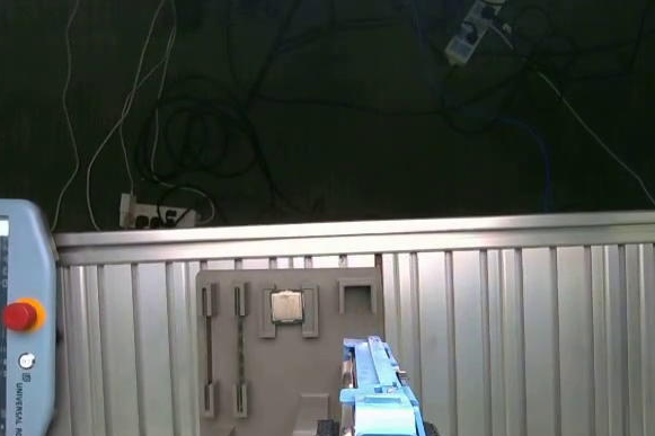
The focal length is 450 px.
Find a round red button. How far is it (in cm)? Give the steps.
Pixel: (18, 314)
Endpoints: (20, 302), (20, 330)
Apparent size = 330 - 302 = 28 px
Actual size ≈ 2.9 cm
Depth = focal length * actual size / apparent size = 450 * 2.9 / 28 = 46.6 cm
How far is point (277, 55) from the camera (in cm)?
133.5
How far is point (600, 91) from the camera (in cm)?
134.6
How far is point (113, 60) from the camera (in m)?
1.352
